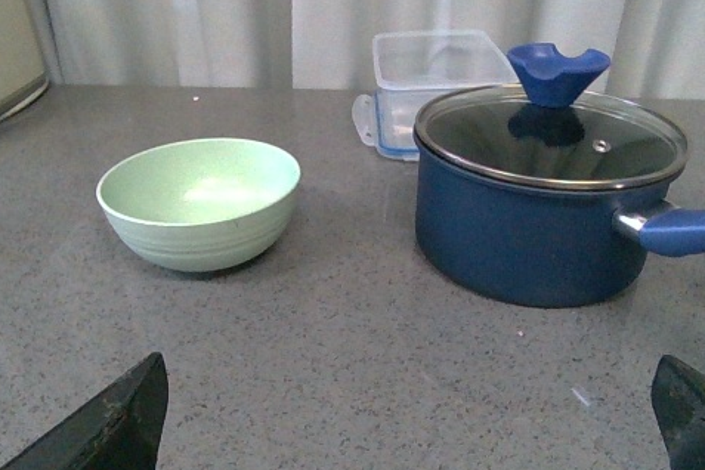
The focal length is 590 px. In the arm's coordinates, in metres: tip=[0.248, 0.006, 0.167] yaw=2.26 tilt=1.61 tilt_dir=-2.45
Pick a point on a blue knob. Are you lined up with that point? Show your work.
Blue knob: pixel (554, 79)
Going straight down, the gripper lands: below the image
Error right in the image ≈ 0.108 m
Error up in the image ≈ 0.265 m
Image right, in the arm's axes = (cos(yaw), sin(yaw)) = (cos(2.26), sin(2.26)) = (-0.636, 0.772)
Image up, in the arm's axes = (-sin(yaw), cos(yaw)) = (-0.772, -0.636)
Move = error right · image right + error up · image up = 0.108 · (-0.636, 0.772) + 0.265 · (-0.772, -0.636) = (-0.273, -0.085) m
Goal = tip + move = (0.248, 0.006) + (-0.273, -0.085) = (-0.025, -0.079) m
Distance to move = √((-0.273)² + (-0.085)²) = 0.286 m
Lined up (within 0.02 m)? 0.286 ≥ 0.02, so no
